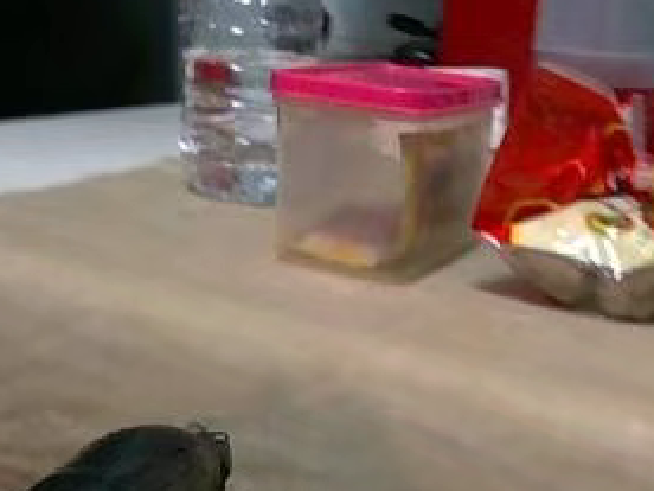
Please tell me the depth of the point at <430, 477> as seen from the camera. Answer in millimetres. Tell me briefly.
The point at <430, 477> has a depth from the camera of 248 mm.
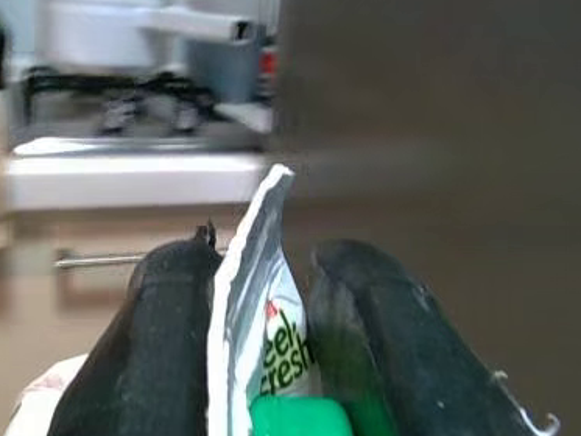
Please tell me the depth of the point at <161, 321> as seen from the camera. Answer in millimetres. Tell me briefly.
The point at <161, 321> has a depth from the camera of 68 mm.
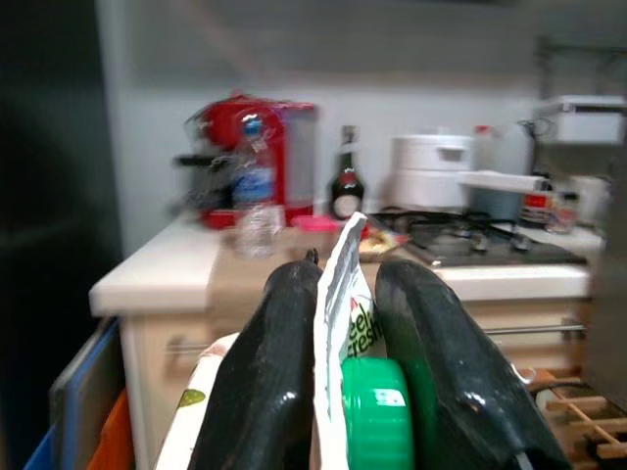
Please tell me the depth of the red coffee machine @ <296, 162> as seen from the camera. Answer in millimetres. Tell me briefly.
The red coffee machine @ <296, 162> has a depth from the camera of 848 mm.
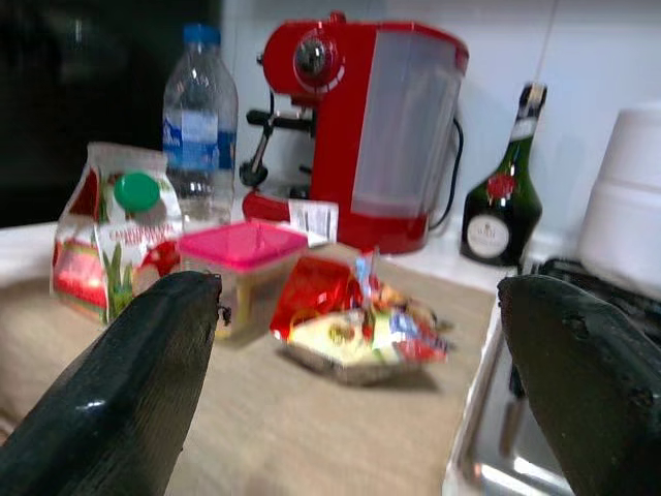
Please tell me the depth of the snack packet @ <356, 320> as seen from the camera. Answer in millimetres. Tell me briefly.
The snack packet @ <356, 320> has a depth from the camera of 257 mm.
